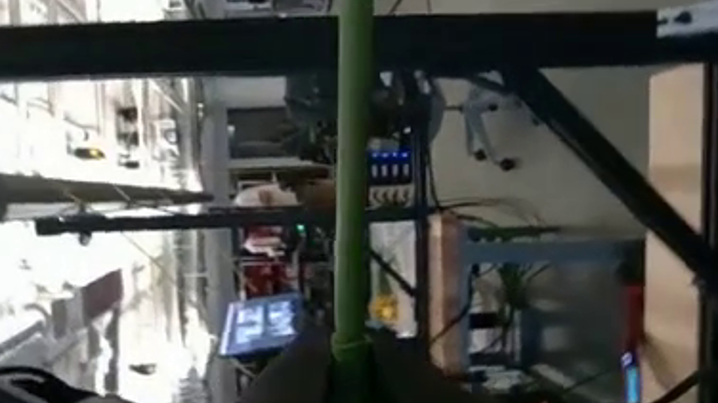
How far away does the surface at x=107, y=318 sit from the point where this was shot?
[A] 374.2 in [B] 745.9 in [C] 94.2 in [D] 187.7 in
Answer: D
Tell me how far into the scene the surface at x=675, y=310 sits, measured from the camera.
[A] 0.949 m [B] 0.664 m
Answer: B
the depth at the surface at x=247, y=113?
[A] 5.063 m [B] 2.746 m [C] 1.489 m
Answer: A
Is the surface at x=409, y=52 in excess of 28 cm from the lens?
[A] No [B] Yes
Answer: B
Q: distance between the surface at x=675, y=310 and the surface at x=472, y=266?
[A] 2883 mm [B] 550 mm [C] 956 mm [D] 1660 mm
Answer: C
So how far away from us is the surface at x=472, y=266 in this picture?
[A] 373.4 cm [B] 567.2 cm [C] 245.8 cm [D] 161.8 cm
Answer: D
